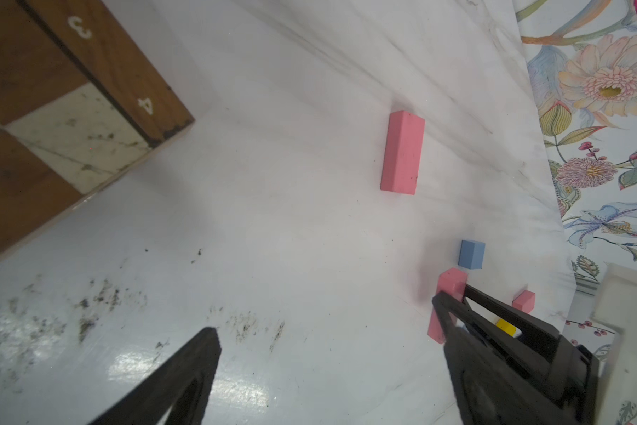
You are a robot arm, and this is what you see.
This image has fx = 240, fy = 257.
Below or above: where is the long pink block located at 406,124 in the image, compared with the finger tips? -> In the image, the long pink block located at 406,124 is above the finger tips.
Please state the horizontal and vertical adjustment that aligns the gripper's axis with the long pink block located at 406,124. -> 57 mm right and 58 mm up should do it.
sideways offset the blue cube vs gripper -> 162 mm right, more or less.
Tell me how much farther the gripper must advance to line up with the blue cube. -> It's 164 mm.
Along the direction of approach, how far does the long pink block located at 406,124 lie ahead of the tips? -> Something like 131 mm.
